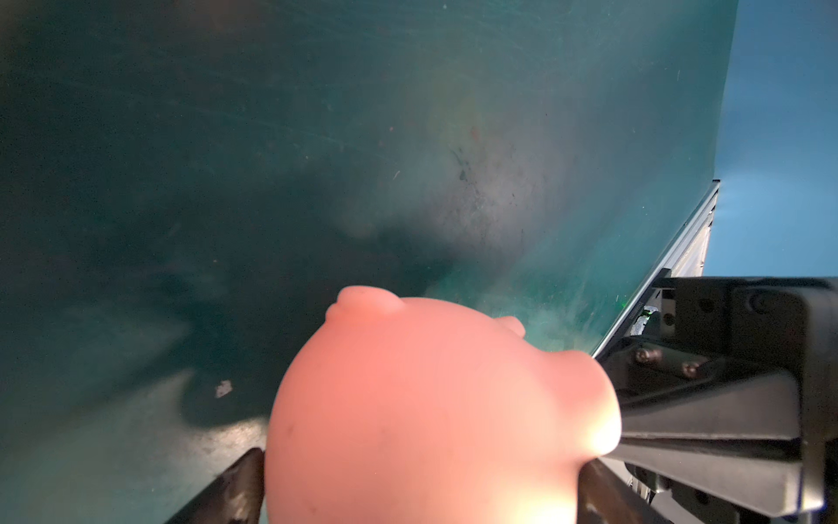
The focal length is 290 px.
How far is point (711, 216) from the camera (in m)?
0.482
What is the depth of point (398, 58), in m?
0.124
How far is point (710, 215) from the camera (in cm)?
48.2
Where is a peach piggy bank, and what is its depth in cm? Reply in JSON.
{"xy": [432, 422], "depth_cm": 7.4}
